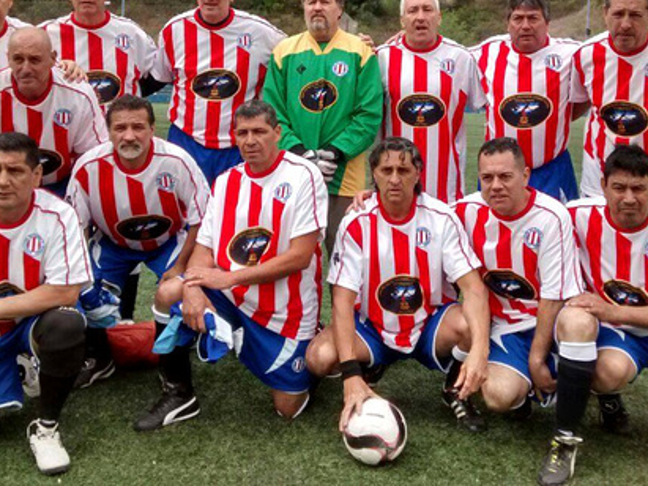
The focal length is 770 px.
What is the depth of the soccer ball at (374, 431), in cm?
295.7
